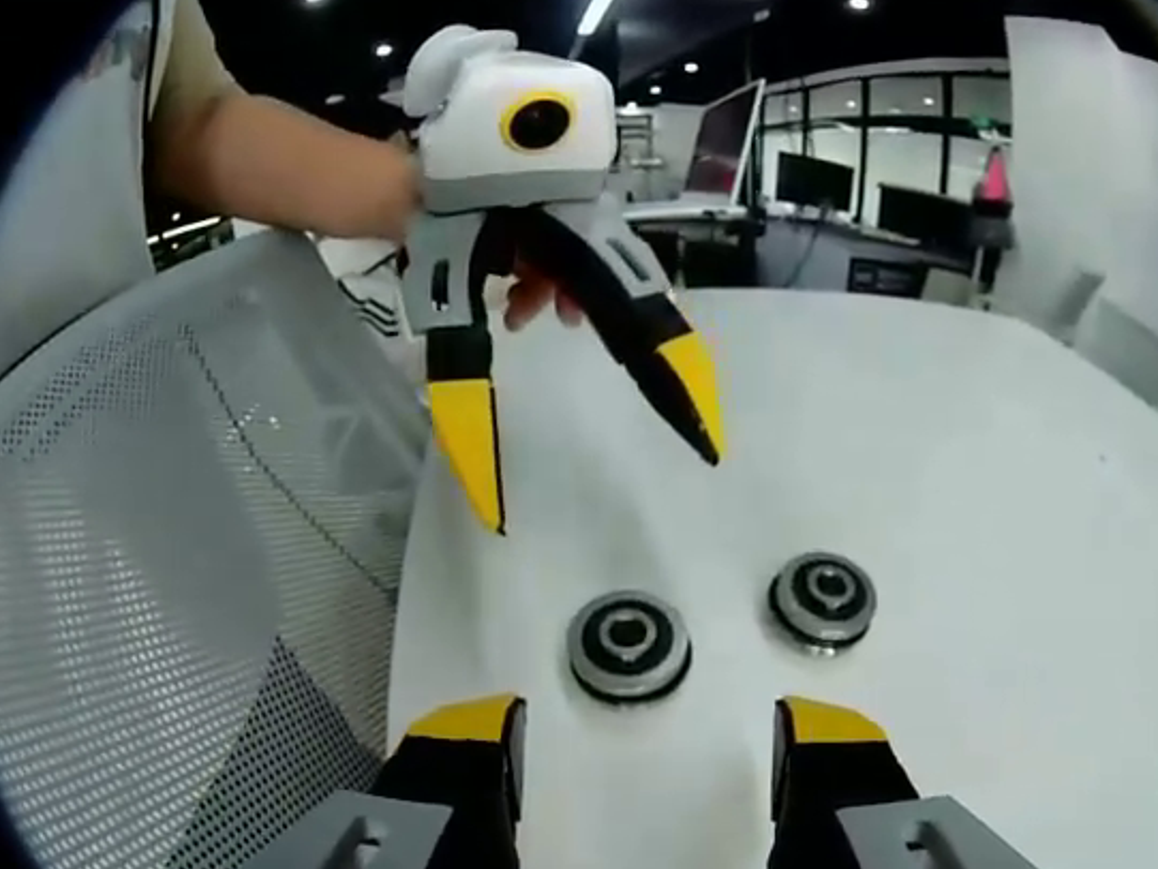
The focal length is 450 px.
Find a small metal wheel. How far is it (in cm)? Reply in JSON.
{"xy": [626, 641], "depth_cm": 14.6}
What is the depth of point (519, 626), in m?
0.172
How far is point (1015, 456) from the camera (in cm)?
27.7
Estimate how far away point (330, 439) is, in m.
0.219
